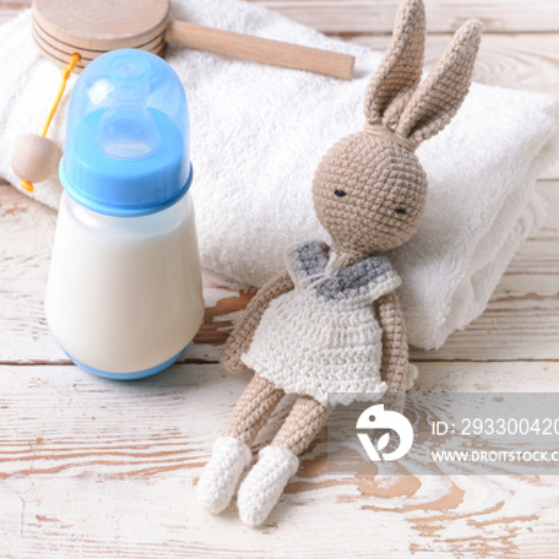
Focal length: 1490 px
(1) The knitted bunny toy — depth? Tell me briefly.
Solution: Depth: 0.660 m.
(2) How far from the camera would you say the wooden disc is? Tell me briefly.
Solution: Approximately 0.753 m.
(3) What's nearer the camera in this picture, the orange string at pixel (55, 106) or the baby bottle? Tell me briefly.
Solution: The baby bottle, it seems.
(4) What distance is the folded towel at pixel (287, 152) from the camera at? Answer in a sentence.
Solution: Its depth is about 0.714 m.
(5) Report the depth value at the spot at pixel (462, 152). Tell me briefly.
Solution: Somewhere near 0.700 m.
